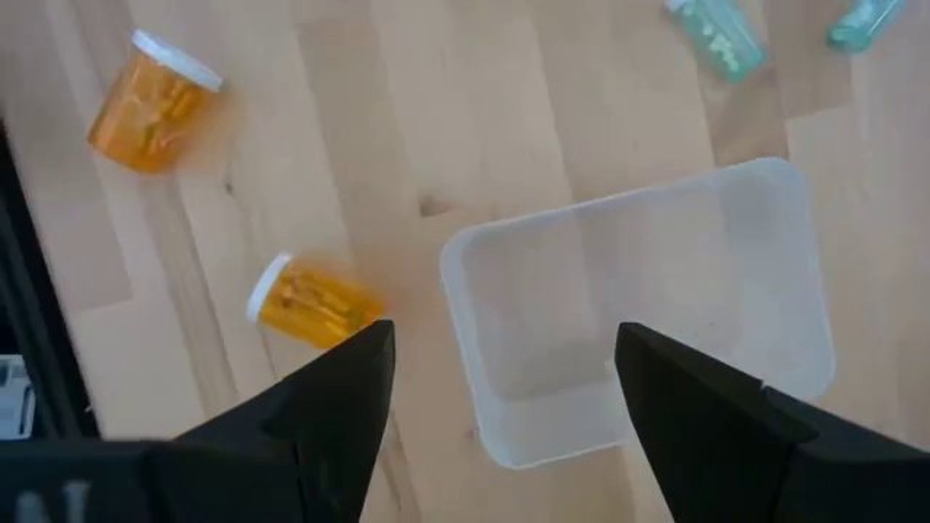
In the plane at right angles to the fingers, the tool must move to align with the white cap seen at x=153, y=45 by 17 cm left and 8 cm up.
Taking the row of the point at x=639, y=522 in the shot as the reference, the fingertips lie above it.
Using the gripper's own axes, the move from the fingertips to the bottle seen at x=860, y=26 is 22 cm right, 9 cm up and 21 cm forward.
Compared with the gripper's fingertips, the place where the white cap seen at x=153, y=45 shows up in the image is higher.
